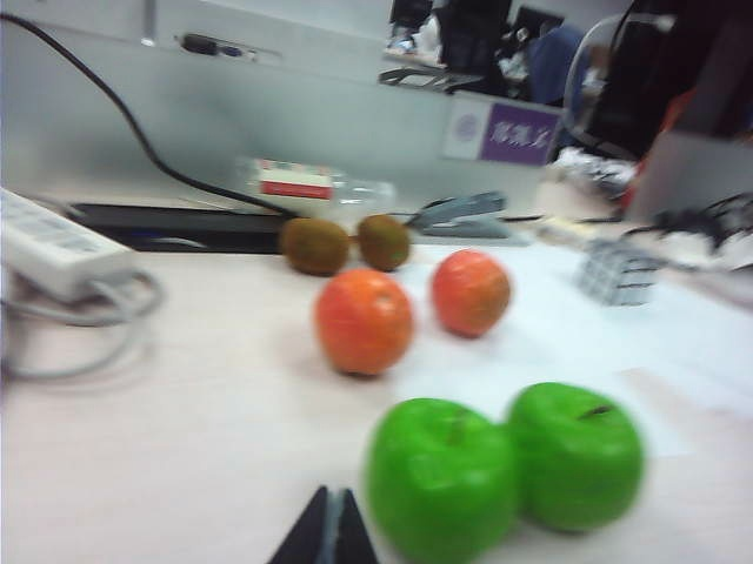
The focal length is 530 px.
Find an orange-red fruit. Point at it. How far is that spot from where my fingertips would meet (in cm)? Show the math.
Where the fingertips would meet: at (334, 497), depth ≈ 9.5 cm
Orange-red fruit: at (468, 284), depth ≈ 44.5 cm
Ahead = object depth − fingertip depth = 44.5 − 9.5 = 35.0 cm
Right of the fingertips ≈ 7.8 cm
Down from the fingertips ≈ -3.7 cm
Straight-line distance = √(ahead² + right² + down²) = √(35.0² + 7.8² + (-3.7)²) = 36.0 cm
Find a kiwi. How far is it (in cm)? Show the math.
Pixel: (314, 246)
Edge pixels: (280, 241), (347, 251)
Size in pixels = √((347 − 280)² + (251 − 241)²) = 68 px
Physical size ≈ 6.5 cm
Depth = focal length × physical size ÷ size in pixels = 530 × 6.5 ÷ 68 = 50.7 cm
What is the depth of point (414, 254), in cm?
63.0
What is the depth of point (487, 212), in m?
0.70
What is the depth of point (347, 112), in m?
0.67
